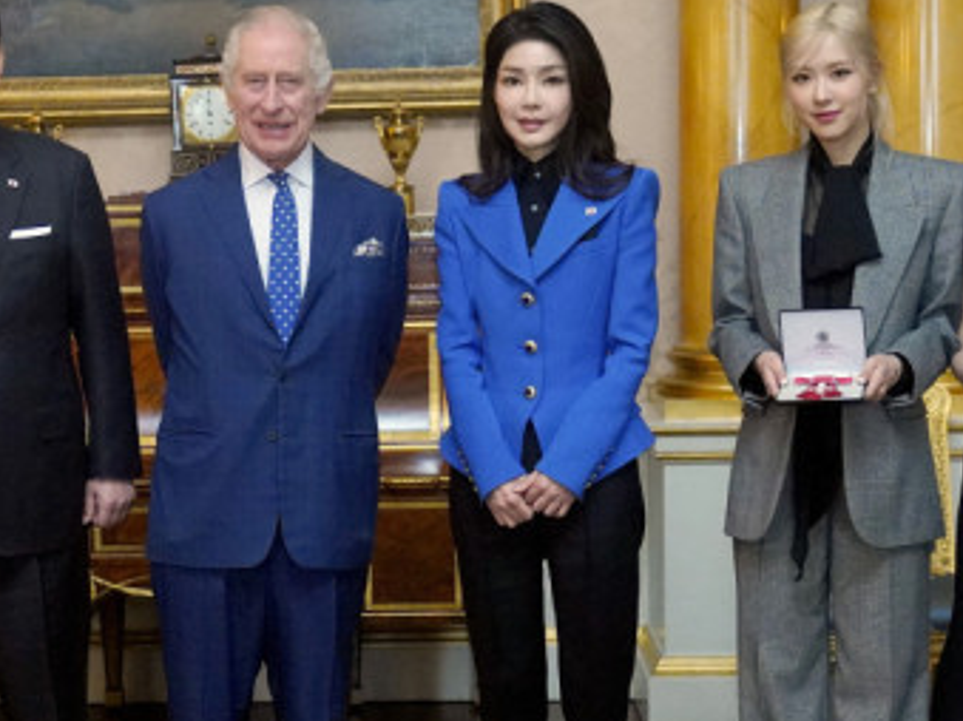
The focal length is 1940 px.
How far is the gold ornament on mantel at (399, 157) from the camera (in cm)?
560.5
